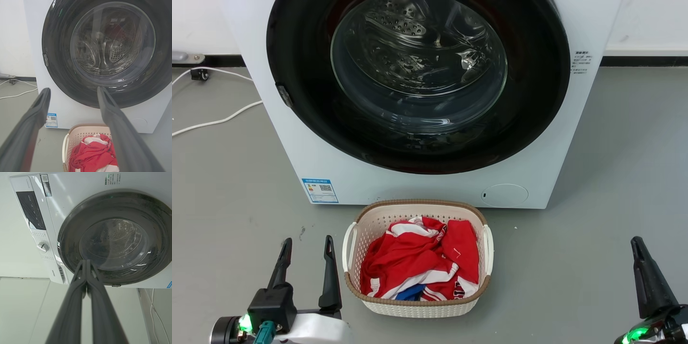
the door near [166, 47] depth estimate (cm) = 39
distance the door near [166, 47] to the point at [3, 20] (cm) = 114
the point at [171, 160] minus the point at [156, 17] depth (cm) = 21
the point at [156, 17] → the point at [106, 57] length (cm) = 21
which nearer the point at [106, 136] vs the point at [168, 51] = point at [168, 51]
the point at [138, 126] camera range (cm) = 64
the point at [171, 160] to the point at [106, 136] straight line (cm) = 33
which farther the point at [106, 57] vs the point at [3, 20] = point at [3, 20]
